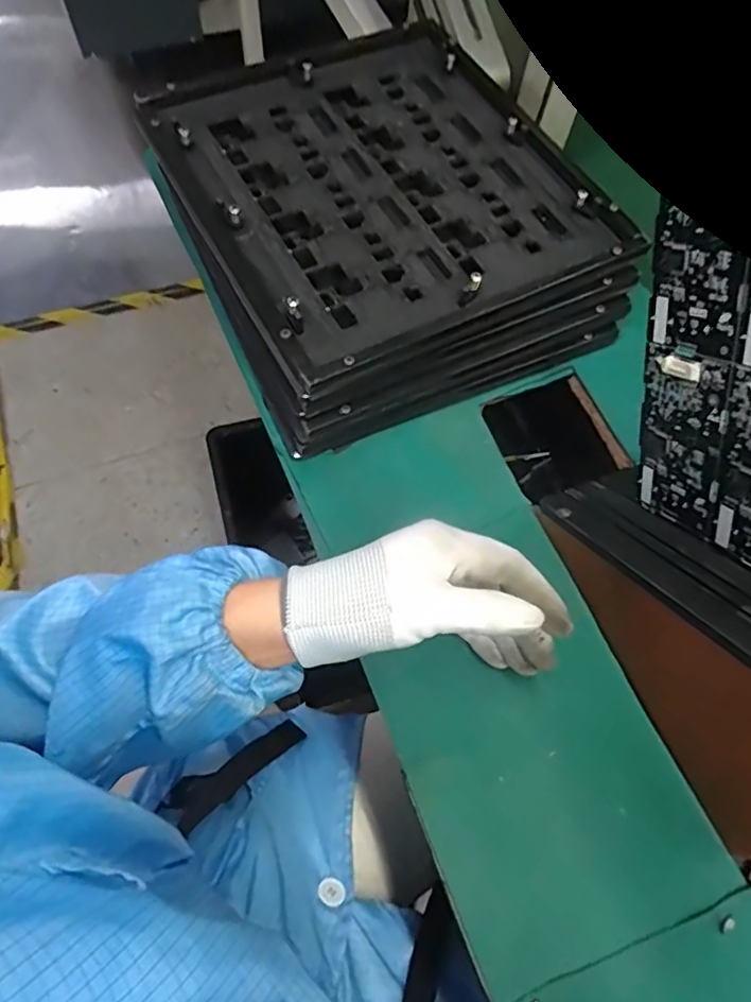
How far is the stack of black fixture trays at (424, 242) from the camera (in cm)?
46.3
